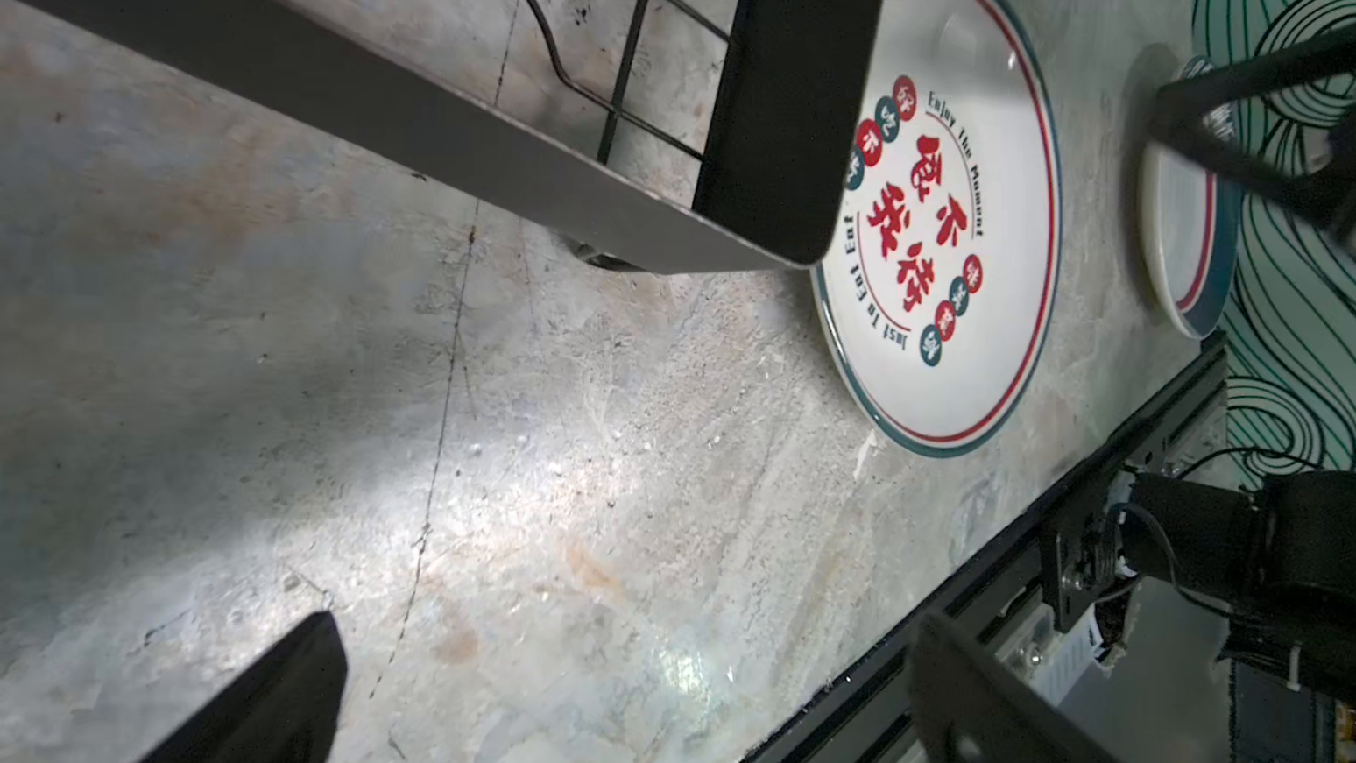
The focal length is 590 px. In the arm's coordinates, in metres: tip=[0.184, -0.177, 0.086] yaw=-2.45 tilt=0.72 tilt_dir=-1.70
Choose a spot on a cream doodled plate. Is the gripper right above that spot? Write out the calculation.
Cream doodled plate: pixel (937, 271)
Spot straight below the gripper: (460, 500)
Gap right in the picture: about 0.233 m
Gap up in the picture: about 0.064 m
Picture right, in the arm's axes = (cos(yaw), sin(yaw)) = (cos(-2.45), sin(-2.45)) = (-0.770, -0.638)
Picture up, in the arm's axes = (-sin(yaw), cos(yaw)) = (0.638, -0.770)
Move = gap right * picture right + gap up * picture up = 0.233 * (-0.770, -0.638) + 0.064 * (0.638, -0.770) = (-0.139, -0.198) m
Target = tip + move = (0.184, -0.177) + (-0.139, -0.198) = (0.045, -0.375) m
Distance to move = sqrt((-0.139)^2 + (-0.198)^2) = 0.242 m
Lined up (within 0.02 m)? 0.242 >= 0.02, so no
